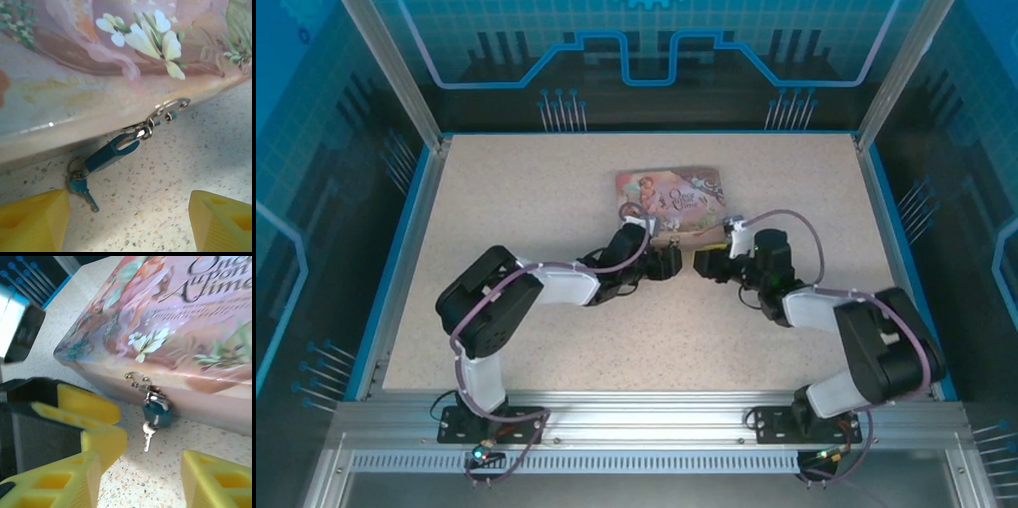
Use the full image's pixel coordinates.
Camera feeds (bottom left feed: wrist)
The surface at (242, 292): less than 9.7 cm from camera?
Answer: no
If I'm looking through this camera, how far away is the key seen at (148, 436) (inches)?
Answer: 8.0 in
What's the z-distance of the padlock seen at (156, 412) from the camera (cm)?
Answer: 16.1 cm
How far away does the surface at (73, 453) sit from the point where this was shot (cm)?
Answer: 11.1 cm
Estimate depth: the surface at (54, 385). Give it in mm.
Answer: 184 mm
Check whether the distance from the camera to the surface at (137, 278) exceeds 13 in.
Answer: no
